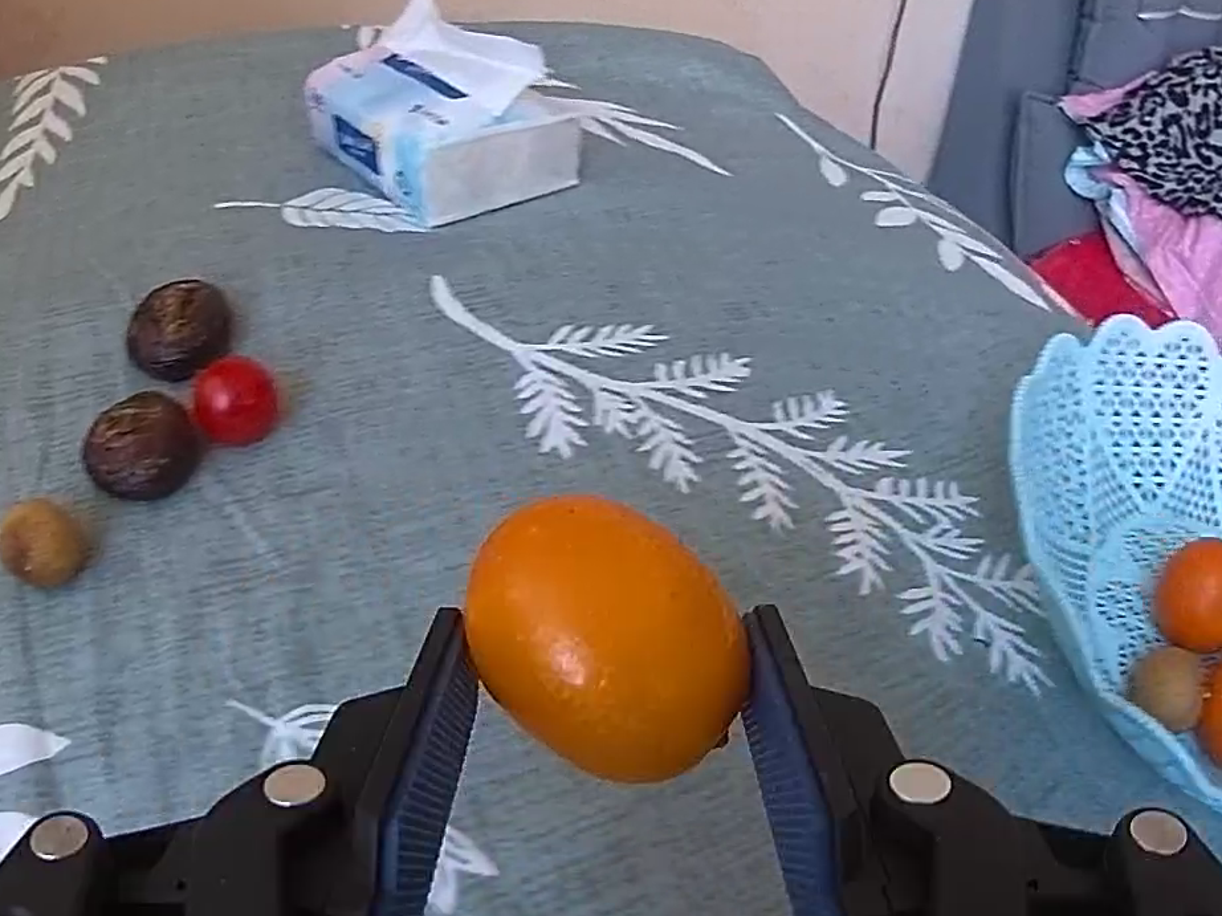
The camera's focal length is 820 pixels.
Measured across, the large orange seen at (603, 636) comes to 4.2 centimetres.
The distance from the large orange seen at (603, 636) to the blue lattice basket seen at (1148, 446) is 28.1 centimetres.
